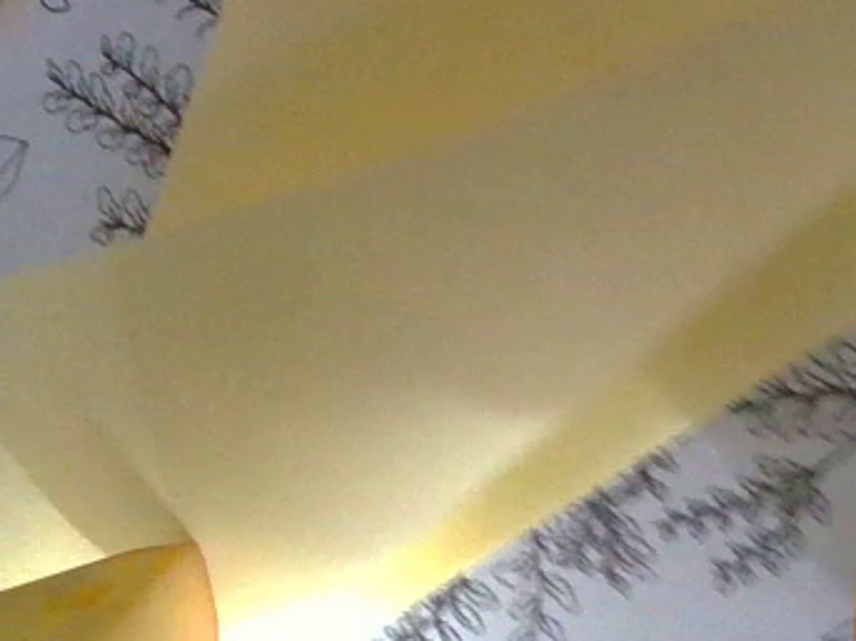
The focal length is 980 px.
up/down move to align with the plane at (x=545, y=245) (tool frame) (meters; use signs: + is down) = -0.03
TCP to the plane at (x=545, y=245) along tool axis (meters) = 0.01
